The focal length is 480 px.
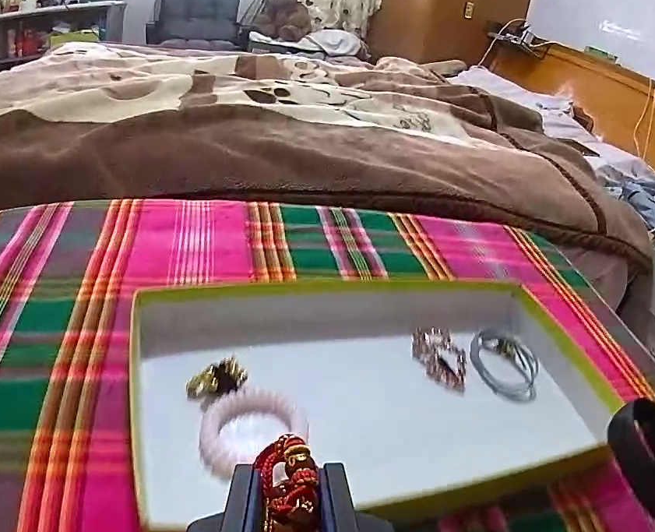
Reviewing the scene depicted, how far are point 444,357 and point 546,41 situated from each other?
7.084 ft

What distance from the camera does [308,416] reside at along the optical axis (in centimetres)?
24.5

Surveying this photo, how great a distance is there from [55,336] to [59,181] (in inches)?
18.24

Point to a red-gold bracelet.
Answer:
(287, 511)

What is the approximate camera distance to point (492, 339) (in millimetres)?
330

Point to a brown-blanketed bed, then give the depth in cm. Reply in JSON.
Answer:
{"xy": [220, 135], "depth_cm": 79.5}

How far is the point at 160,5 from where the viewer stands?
2.363 metres

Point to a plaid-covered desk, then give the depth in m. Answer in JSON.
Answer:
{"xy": [2, 402], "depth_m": 0.207}

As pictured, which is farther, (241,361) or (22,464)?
(241,361)

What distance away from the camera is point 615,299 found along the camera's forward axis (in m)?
1.002

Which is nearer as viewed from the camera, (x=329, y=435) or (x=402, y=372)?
(x=329, y=435)

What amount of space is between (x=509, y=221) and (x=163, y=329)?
0.745 metres

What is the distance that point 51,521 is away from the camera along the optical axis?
0.526 ft

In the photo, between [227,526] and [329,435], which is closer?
[227,526]

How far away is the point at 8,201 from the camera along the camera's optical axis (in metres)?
0.596

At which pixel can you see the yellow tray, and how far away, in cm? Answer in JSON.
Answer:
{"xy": [454, 499], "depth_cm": 19.2}

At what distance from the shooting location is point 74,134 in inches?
27.34

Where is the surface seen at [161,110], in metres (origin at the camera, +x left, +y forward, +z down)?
(0.291, 0.804, -0.291)

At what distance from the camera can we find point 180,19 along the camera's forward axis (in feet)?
7.924

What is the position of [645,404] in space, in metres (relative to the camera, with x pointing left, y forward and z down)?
(-0.155, 0.187, 0.058)

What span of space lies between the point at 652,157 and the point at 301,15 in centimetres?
201.3
